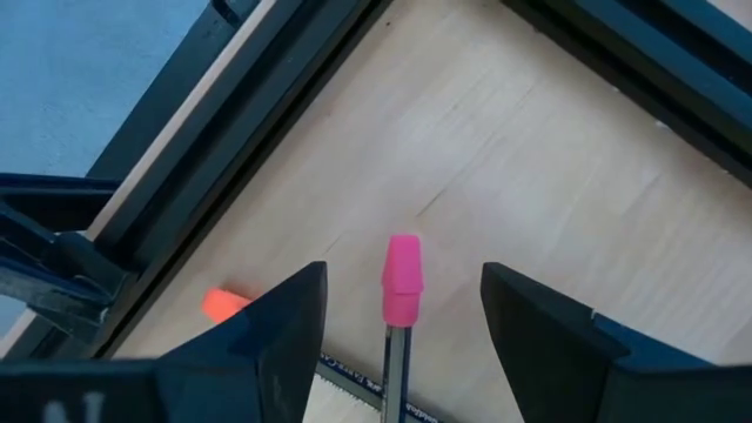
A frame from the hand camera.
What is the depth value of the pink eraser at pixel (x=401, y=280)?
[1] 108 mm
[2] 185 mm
[1] 108 mm
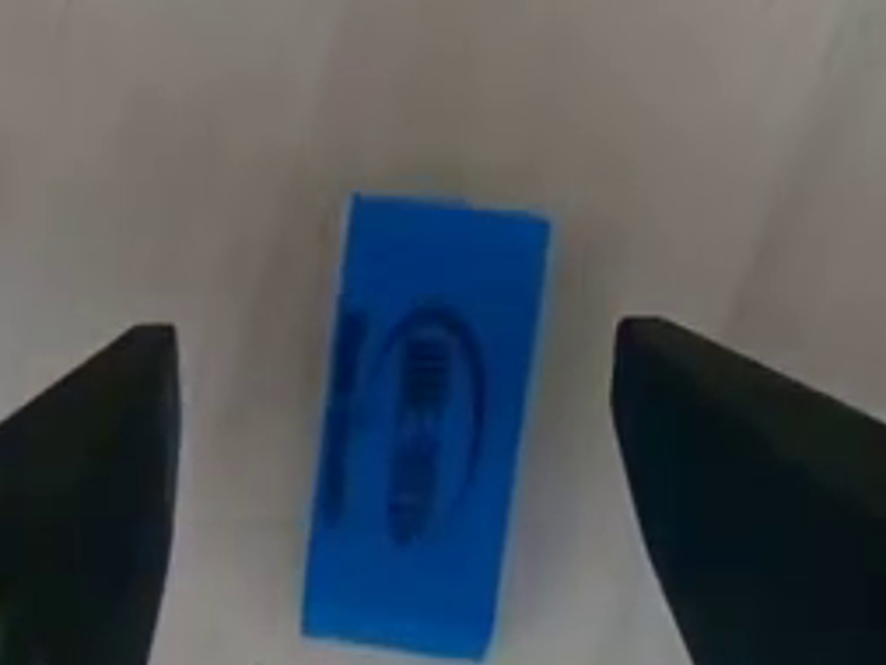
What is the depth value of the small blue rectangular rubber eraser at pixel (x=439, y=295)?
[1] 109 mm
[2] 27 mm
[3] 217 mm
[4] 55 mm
[1] 109 mm
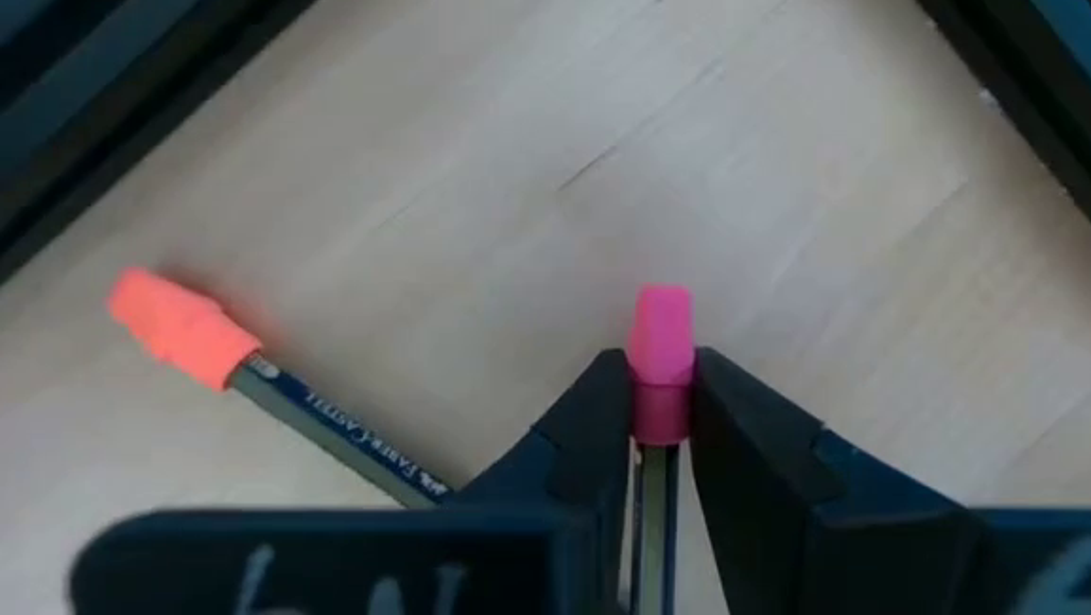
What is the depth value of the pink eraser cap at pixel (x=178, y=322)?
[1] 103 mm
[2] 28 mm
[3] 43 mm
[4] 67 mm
[1] 103 mm
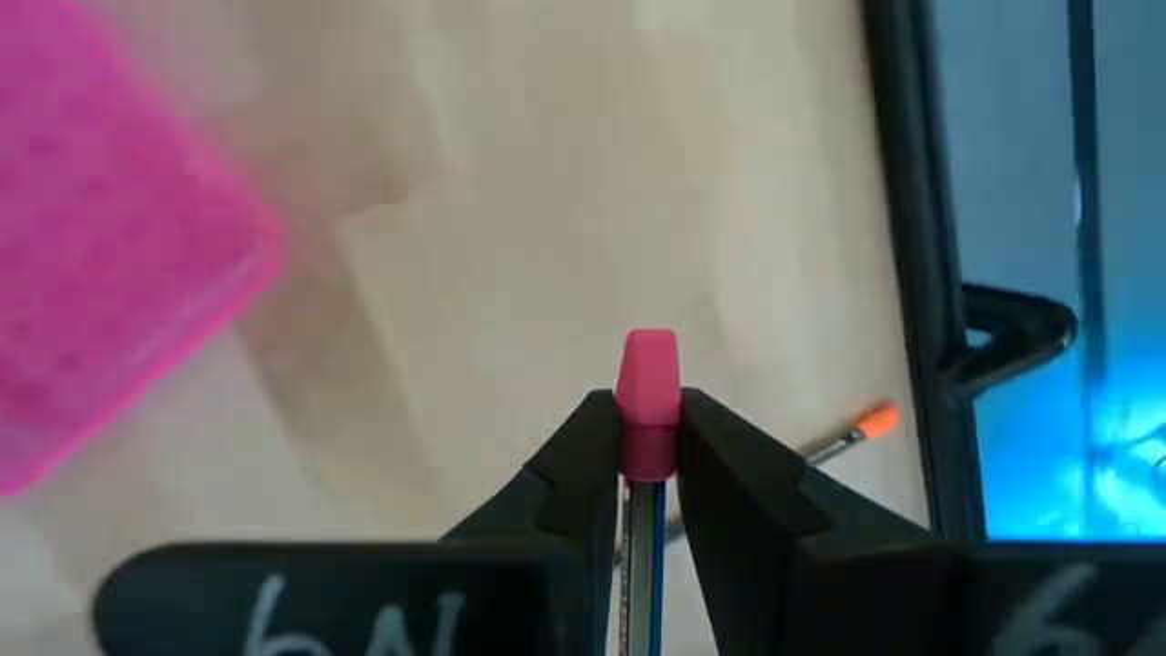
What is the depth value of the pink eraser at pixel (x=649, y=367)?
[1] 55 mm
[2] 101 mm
[2] 101 mm
